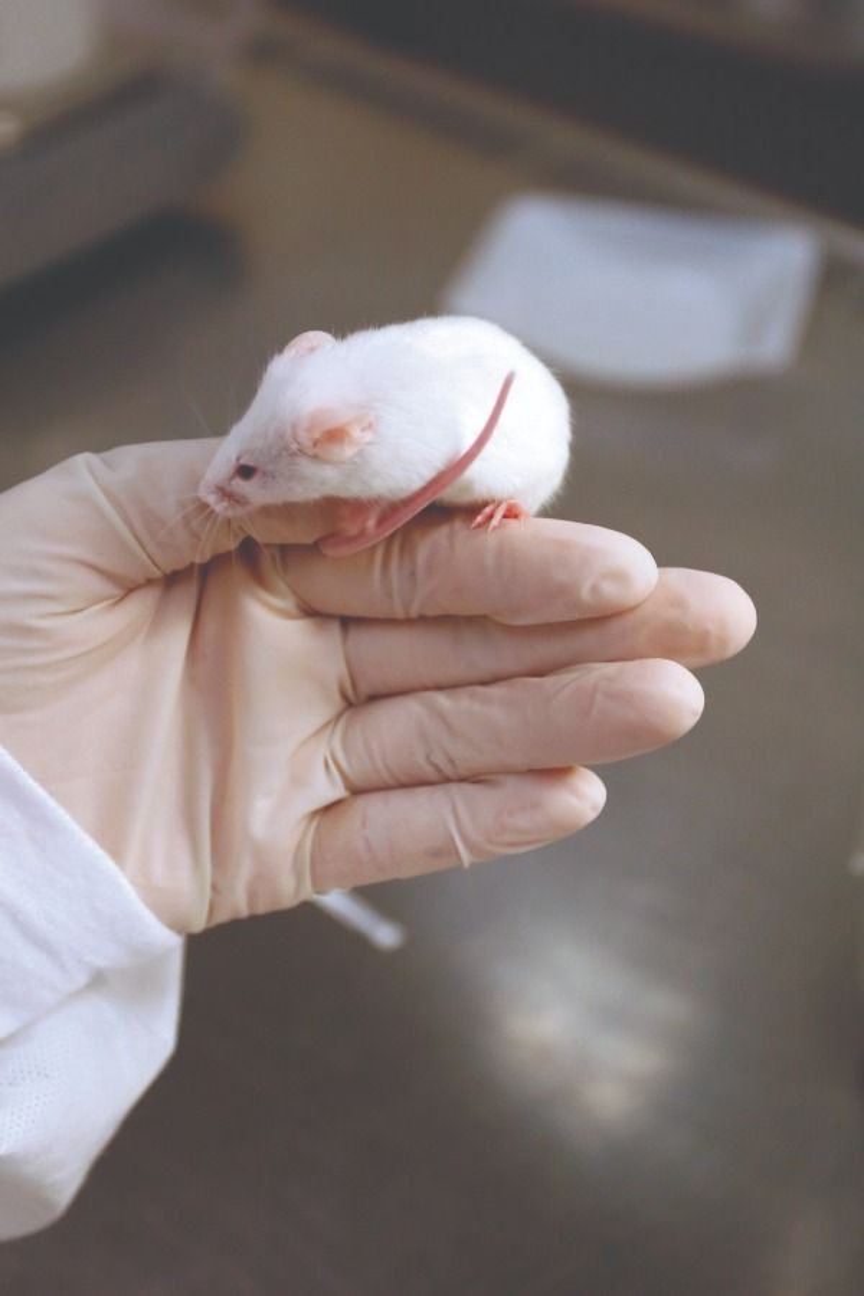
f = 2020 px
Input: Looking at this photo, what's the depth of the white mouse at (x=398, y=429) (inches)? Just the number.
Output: 14.8
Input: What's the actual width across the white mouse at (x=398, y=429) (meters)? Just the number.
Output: 0.036
